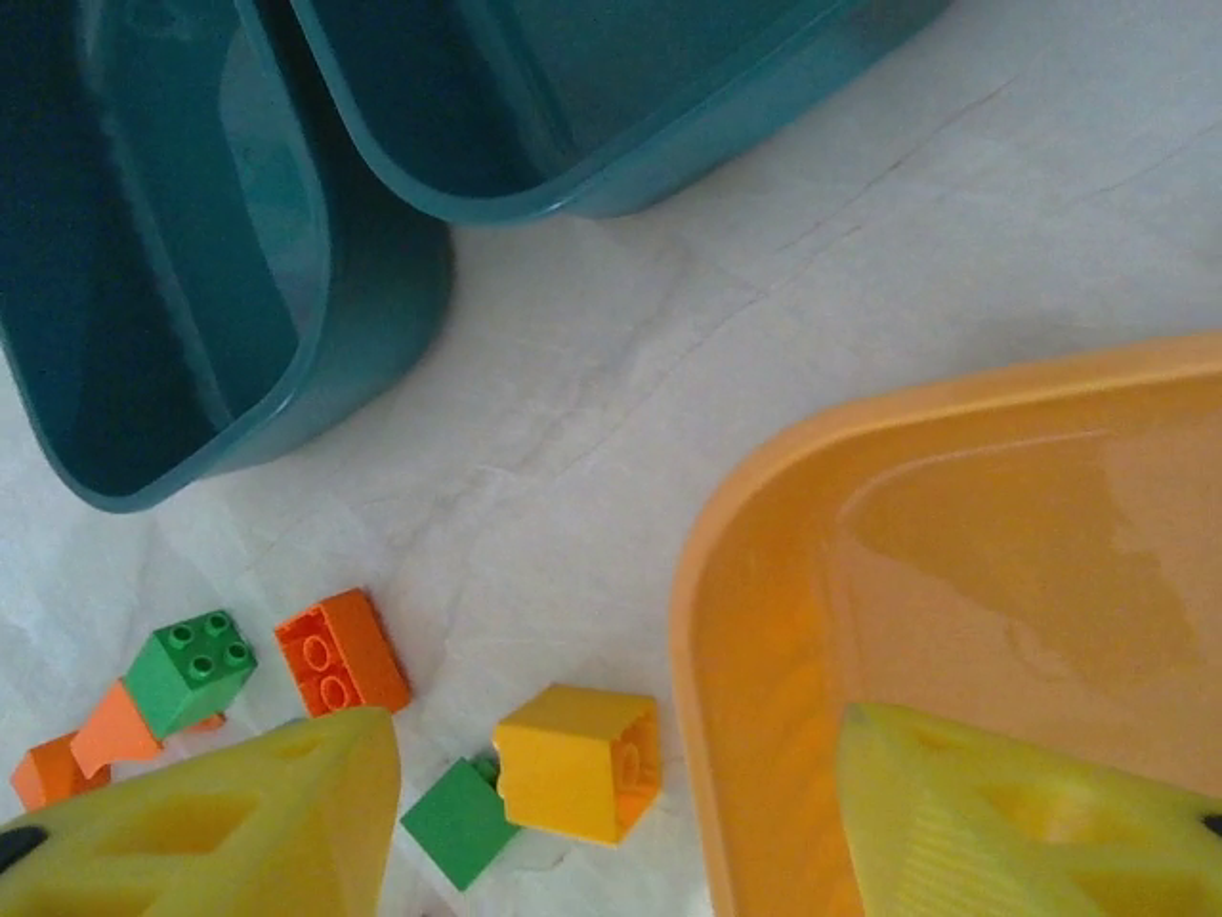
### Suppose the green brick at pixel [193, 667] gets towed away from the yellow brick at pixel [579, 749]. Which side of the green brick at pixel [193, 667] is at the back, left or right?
Right.

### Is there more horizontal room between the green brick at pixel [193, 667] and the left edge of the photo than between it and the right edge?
No.

